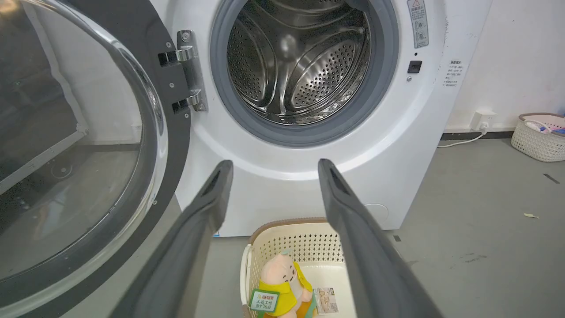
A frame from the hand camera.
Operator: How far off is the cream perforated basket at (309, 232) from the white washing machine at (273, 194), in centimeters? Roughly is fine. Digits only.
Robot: 12
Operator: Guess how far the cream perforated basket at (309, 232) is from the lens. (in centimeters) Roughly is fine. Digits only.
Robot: 52
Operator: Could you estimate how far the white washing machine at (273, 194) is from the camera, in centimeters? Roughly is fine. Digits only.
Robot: 53
